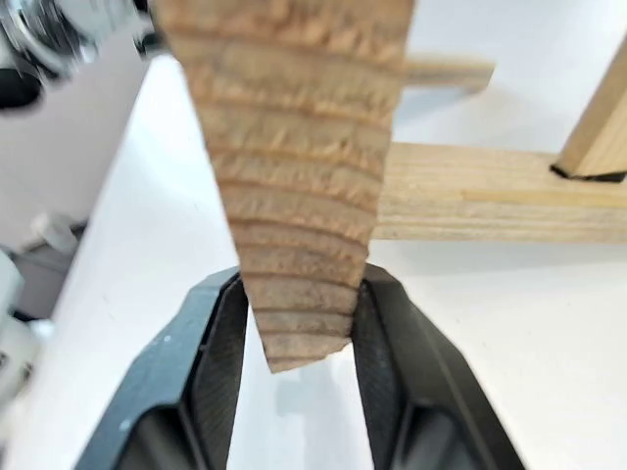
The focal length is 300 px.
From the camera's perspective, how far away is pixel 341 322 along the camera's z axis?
3.38 inches

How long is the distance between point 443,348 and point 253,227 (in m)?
0.049

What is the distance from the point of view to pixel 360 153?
64 millimetres

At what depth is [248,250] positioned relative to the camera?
7.1cm

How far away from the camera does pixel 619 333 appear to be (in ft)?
0.431

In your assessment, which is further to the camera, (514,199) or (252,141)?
(514,199)

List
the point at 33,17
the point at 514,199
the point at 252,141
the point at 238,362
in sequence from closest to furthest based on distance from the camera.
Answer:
1. the point at 252,141
2. the point at 238,362
3. the point at 514,199
4. the point at 33,17

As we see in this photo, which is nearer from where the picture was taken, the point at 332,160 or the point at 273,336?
the point at 332,160

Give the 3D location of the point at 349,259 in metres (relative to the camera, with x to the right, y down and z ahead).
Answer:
(0.011, 0.002, 0.074)

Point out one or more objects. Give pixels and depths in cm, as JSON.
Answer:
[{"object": "crossbar", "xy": [490, 195], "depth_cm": 11.6}]

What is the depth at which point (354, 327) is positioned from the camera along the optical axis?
86 millimetres

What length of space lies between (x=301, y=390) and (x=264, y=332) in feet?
0.288

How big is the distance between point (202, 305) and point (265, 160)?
37mm

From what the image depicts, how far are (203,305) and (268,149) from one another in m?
0.039

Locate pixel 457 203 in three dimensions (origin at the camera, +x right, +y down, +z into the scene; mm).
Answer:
(58, -19, 115)

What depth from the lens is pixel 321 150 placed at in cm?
6.3

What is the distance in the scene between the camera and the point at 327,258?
73 millimetres

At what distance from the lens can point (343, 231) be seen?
2.77 inches
